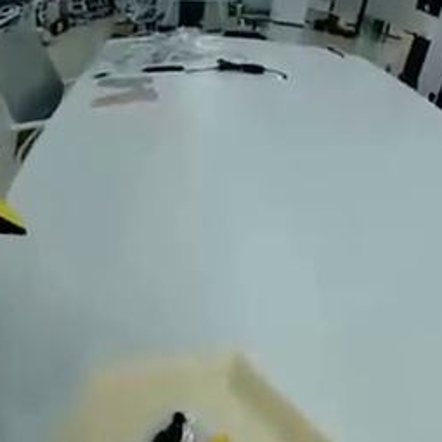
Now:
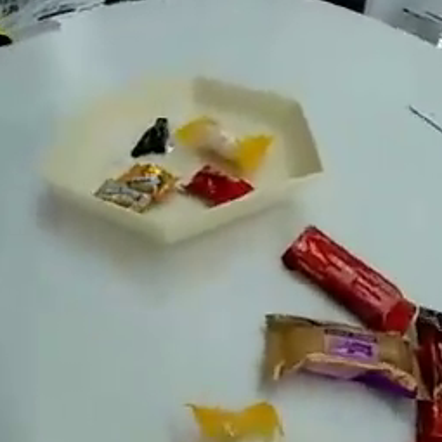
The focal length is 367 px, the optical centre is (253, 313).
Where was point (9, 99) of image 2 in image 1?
[55, 233]
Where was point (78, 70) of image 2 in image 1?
[139, 212]
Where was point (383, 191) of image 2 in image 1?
out of view
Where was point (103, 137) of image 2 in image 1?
[114, 410]
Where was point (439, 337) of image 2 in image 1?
out of view
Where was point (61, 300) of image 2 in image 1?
out of view
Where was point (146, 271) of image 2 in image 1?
out of view
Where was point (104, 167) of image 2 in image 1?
out of view
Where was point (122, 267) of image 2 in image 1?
out of view
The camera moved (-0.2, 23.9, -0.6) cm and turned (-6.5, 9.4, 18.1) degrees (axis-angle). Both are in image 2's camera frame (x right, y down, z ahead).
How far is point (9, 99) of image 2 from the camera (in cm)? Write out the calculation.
In image 1: (55, 233)
Lens distortion: too large to triangulate
Depth by eye ≈ 35.1 cm
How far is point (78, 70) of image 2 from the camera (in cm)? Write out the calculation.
In image 1: (139, 212)
Lens distortion: too large to triangulate
Depth by eye ≈ 40.0 cm
